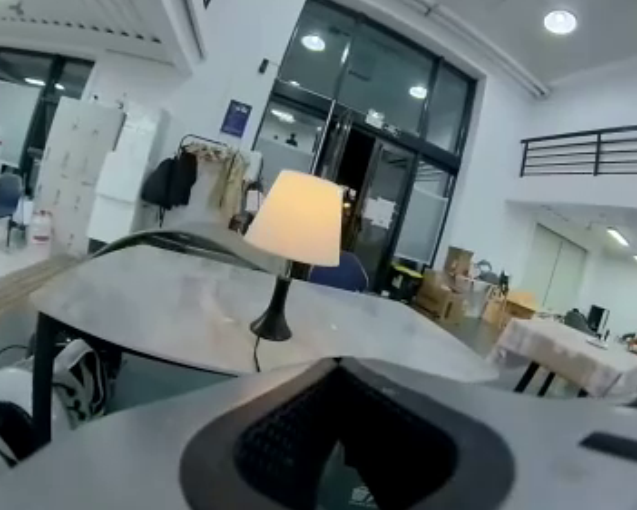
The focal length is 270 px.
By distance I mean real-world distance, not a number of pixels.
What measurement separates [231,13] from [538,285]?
23.039ft

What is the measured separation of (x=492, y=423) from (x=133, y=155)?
11.862 feet

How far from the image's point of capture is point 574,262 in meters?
4.995

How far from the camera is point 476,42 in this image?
3496 mm

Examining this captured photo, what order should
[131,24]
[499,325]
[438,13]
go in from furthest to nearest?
[499,325] > [438,13] > [131,24]

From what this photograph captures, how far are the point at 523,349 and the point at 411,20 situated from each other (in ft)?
15.875

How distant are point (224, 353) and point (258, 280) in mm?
512

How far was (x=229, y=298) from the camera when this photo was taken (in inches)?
29.47

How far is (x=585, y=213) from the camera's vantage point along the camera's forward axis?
3.528 meters

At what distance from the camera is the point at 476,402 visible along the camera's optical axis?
0.225 feet

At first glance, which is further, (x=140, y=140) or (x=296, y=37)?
(x=296, y=37)

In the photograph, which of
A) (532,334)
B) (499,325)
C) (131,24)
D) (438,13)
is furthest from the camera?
(499,325)

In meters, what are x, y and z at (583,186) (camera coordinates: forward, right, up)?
(3.229, 4.228, 0.999)

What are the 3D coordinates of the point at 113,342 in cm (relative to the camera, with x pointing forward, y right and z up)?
(40.5, -34.7, -15.4)

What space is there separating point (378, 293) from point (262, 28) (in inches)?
173.48

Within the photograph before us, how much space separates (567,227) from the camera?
444.6cm

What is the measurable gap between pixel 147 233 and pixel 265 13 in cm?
336.7

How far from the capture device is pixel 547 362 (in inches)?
44.91

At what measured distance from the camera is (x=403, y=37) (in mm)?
3724

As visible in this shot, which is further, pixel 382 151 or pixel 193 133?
pixel 382 151

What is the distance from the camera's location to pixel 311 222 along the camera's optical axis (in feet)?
1.743

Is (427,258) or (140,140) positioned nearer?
(140,140)

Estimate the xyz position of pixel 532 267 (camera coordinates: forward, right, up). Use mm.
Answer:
(4452, 4071, -328)
